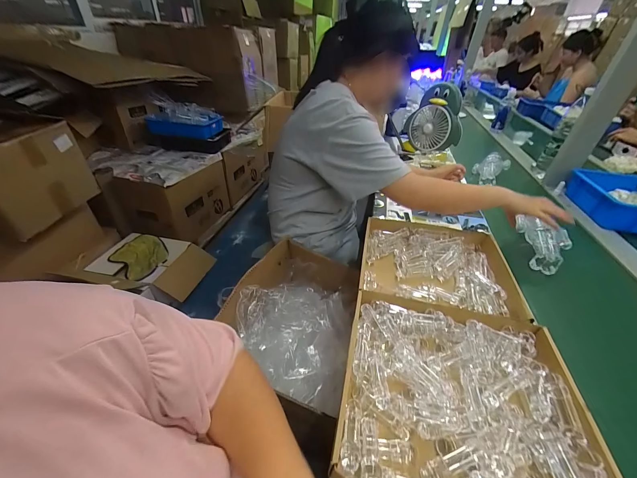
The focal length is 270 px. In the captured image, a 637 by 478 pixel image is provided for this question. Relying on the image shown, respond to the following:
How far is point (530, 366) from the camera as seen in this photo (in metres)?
0.422

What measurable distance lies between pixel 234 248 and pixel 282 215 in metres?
1.121

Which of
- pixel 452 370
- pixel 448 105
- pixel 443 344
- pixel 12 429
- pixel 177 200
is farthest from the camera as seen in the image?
pixel 177 200

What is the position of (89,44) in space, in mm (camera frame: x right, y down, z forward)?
(-1617, -1373, 1910)

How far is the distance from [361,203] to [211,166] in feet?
3.675

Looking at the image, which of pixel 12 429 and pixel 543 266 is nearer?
pixel 12 429

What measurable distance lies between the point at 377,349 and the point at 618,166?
1.618 metres

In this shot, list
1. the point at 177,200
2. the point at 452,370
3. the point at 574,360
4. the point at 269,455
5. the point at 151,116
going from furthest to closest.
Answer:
1. the point at 151,116
2. the point at 177,200
3. the point at 574,360
4. the point at 452,370
5. the point at 269,455

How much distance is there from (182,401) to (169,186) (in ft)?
4.680

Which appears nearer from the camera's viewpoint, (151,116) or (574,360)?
(574,360)

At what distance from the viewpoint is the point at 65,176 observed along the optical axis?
3.487ft

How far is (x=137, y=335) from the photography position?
0.712 ft

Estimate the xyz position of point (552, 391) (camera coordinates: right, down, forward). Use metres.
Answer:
(0.336, 0.219, 0.389)

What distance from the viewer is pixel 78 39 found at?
186.1 centimetres

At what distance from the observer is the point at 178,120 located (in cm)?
167.9

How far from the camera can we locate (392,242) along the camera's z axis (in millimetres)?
674

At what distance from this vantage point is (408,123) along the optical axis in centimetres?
132.9

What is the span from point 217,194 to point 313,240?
3.913 ft

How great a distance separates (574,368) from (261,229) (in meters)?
1.805

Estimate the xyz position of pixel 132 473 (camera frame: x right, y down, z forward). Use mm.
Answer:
(-131, 165, 191)

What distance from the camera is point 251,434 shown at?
0.294 m

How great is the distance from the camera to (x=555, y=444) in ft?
1.112

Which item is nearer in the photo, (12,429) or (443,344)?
(12,429)
